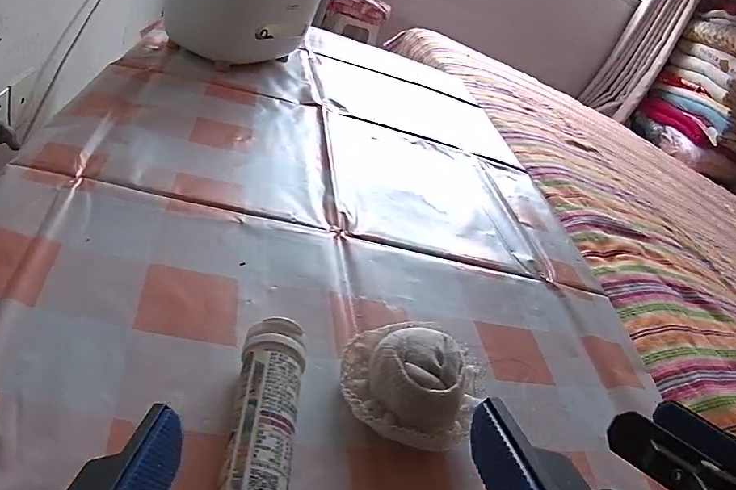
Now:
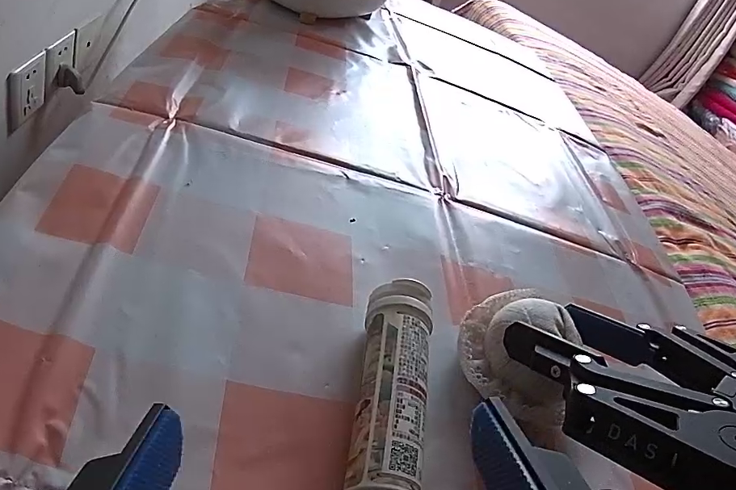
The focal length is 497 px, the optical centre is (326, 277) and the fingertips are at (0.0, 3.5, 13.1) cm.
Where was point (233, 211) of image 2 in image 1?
[127, 262]
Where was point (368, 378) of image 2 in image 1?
[236, 412]
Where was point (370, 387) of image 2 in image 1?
[236, 421]
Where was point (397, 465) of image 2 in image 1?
out of view
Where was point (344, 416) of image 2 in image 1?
[219, 448]
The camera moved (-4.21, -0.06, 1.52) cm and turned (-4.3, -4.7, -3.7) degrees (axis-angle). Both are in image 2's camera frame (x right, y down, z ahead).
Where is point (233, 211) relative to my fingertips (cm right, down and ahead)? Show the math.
In image 1: (127, 262)
Lens distortion: too large to triangulate
Depth ≈ 27.0 cm
Right of the camera = (x − centre x) × depth / focal length = (233 − 326) × 27.0 / 497 = -5.1 cm
Down from the camera = (y − centre y) × depth / focal length = (211 − 277) × 27.0 / 497 = -3.6 cm
Offset = (right, down, depth) − fingertips = (-5.1, -3.6, 27.0) − (0.0, 3.5, 13.1) = (-5.1, -7.1, 13.9) cm
Is that point where the fingertips would close? no
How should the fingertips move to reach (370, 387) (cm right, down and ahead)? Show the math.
In image 1: (236, 421)
Lens distortion: small
Without the rotation = (236, 421) rotated by (4.3, 4.7, 3.7) degrees = (271, 375)
Shift in x = 271 − 370 = -99 px
Pixels from centre = 271 − 326 = -55 px
Depth = (focal length × move right − pixels from centre × move ahead) / shift = (497 × (-4.21) − (-55) × 1.52) / (-99) = (-2092.37 − (-83.6)) / (-99) = -2008.77 / (-99) = 20.3 cm
Right of the camera = (x − centre x) × depth / focal length = (370 − 326) × 20.3 / 497 = 1.8 cm
Down from the camera = (y − centre y) × depth / focal length = (387 − 277) × 20.3 / 497 = 4.5 cm
Offset = (right, down, depth) − fingertips = (1.8, 4.5, 20.3) − (0.0, 3.5, 13.1) = (1.8, 1.0, 7.2) cm
Is that point where the fingertips would close? no
